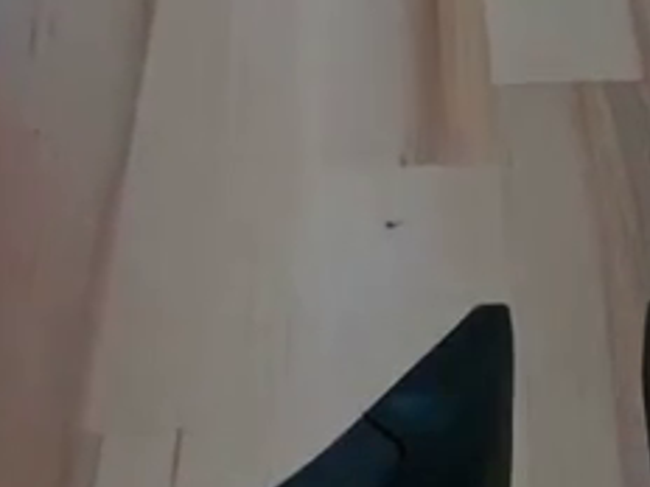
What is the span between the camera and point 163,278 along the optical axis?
219mm

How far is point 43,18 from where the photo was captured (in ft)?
0.88

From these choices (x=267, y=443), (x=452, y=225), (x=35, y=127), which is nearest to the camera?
(x=267, y=443)

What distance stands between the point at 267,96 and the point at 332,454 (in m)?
0.18

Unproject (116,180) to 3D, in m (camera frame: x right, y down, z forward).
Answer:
(-0.050, -0.016, 0.235)

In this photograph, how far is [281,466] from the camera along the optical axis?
0.635ft

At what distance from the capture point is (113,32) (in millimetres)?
262

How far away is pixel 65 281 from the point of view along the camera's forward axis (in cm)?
22.2

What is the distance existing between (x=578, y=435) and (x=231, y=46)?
14.0cm

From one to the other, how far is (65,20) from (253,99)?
0.201 feet

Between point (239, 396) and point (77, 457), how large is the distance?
34 mm

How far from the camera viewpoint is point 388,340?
205mm

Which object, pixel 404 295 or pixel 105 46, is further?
pixel 105 46

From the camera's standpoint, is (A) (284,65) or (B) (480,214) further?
(A) (284,65)

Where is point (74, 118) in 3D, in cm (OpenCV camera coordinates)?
(-6.3, -3.2, 24.7)

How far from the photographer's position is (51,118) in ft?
0.81

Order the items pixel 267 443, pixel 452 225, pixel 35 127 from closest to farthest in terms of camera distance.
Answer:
pixel 267 443 → pixel 452 225 → pixel 35 127

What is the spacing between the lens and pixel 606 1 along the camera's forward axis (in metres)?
0.25

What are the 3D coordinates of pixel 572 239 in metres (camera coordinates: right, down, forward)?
(0.059, -0.001, 0.212)

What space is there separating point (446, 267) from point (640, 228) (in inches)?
1.89

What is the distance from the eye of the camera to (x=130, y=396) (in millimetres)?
206
